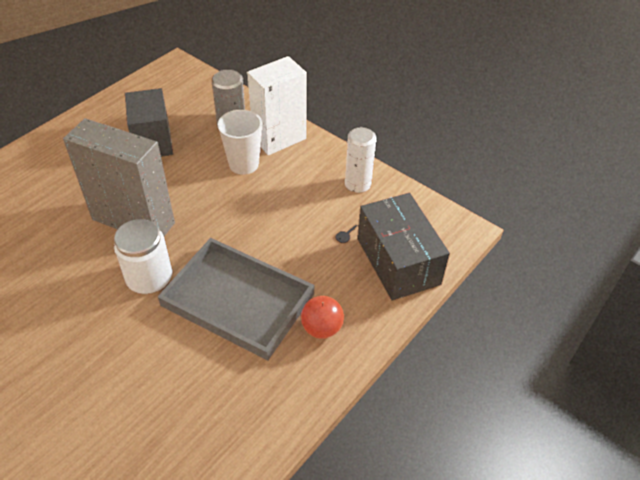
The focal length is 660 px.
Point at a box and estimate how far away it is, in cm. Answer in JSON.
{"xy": [402, 246], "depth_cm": 115.0}
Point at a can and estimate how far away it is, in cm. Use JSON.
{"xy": [227, 92], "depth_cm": 139.6}
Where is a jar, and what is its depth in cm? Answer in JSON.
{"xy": [142, 256], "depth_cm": 111.2}
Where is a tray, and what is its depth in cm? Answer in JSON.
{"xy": [237, 297], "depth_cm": 118.4}
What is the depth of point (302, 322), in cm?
111.4
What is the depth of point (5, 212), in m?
1.310
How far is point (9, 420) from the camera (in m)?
1.029
